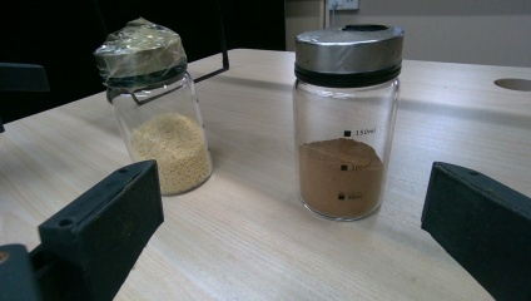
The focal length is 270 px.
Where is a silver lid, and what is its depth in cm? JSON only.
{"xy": [355, 48], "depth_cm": 12.0}
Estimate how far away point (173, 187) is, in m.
0.21
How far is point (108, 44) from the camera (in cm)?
16.6
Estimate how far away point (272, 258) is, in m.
0.16
